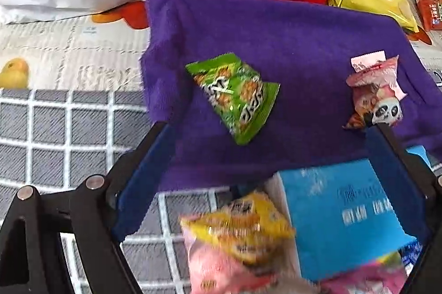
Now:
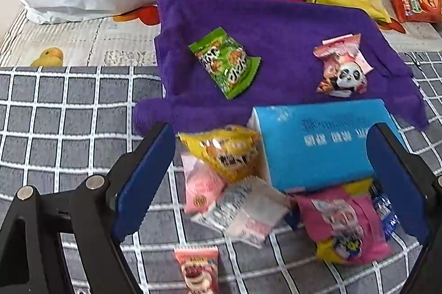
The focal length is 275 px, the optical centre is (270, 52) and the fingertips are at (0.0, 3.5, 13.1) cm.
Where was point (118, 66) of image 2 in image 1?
[94, 91]
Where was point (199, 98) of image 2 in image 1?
[201, 145]
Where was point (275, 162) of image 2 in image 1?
[306, 249]
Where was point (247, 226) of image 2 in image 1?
out of view
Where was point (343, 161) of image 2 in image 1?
[384, 237]
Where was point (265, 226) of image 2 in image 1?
out of view
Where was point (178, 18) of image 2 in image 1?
[173, 25]
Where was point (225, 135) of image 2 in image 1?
[242, 219]
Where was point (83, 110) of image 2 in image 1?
[52, 153]
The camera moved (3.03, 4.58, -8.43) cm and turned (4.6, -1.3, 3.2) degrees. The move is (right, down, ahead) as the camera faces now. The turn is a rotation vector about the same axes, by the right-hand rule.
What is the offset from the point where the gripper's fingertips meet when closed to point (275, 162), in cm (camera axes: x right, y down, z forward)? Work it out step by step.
In image 1: (306, 249)
Lens distortion: too large to triangulate
Estimated depth ~ 21.8 cm
Right of the camera ~ 0.4 cm
Down from the camera ~ 9.3 cm
Offset = (right, down, depth) - fingertips = (0.4, 9.3, 21.8) - (0.0, 3.5, 13.1) = (0.4, 5.8, 8.7) cm
If I closed now, would that point be between the fingertips? no
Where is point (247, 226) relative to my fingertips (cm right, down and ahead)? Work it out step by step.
In image 1: out of view, so can't triangulate
Estimated depth ~ 18.8 cm
Right of the camera ~ -1.8 cm
Down from the camera ~ 14.1 cm
Offset = (right, down, depth) - fingertips = (-1.8, 14.1, 18.8) - (0.0, 3.5, 13.1) = (-1.8, 10.6, 5.7) cm
If I closed now, would that point be between the fingertips? no
